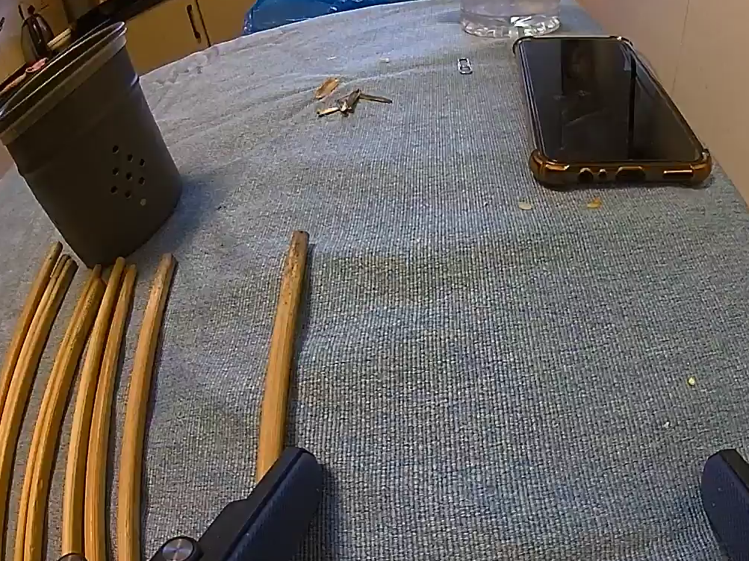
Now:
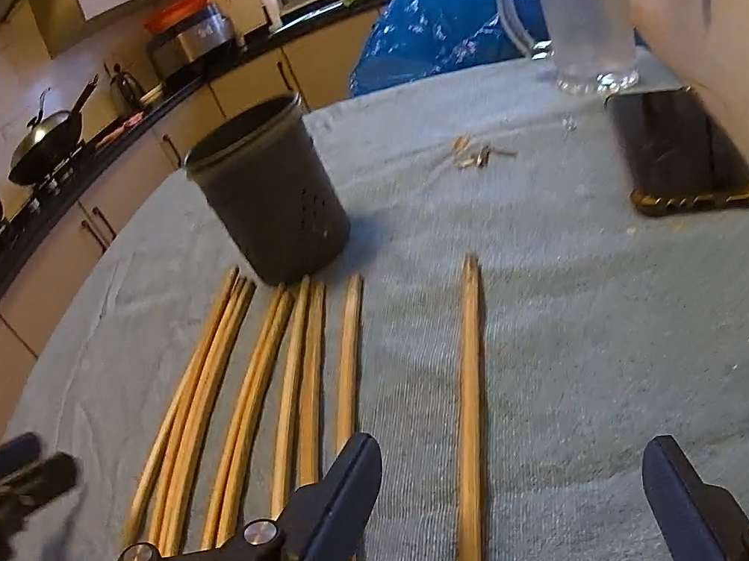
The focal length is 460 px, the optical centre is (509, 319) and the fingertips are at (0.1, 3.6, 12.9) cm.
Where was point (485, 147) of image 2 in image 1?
[355, 91]
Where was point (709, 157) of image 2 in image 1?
[639, 118]
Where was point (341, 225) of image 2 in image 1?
[169, 190]
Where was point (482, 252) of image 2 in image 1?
[319, 228]
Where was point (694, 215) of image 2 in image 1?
[615, 190]
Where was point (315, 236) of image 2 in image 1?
[131, 205]
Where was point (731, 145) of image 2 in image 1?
[670, 106]
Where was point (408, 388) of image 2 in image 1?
[202, 431]
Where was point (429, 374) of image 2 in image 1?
[227, 412]
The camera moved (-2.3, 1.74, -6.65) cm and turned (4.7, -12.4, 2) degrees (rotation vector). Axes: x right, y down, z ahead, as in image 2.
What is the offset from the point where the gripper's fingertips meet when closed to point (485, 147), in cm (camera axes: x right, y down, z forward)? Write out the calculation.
Same point in image 1: (355, 91)
Lens distortion: too large to triangulate
Depth by eye: about 33.2 cm
Right of the camera: about -1.9 cm
Down from the camera: about -13.1 cm
Offset = (right, down, depth) - fingertips = (-1.9, -13.1, 33.2) - (0.1, 3.6, 12.9) = (-2.0, -16.7, 20.3) cm
Between the fingers? no
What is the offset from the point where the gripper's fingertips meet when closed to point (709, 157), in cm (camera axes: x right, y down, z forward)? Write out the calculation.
Same point in image 1: (639, 118)
Lens distortion: too large to triangulate
Depth by eye: about 25.6 cm
Right of the camera: about 12.6 cm
Down from the camera: about -10.2 cm
Offset = (right, down, depth) - fingertips = (12.6, -10.2, 25.6) - (0.1, 3.6, 12.9) = (12.5, -13.8, 12.7) cm
Between the fingers? no
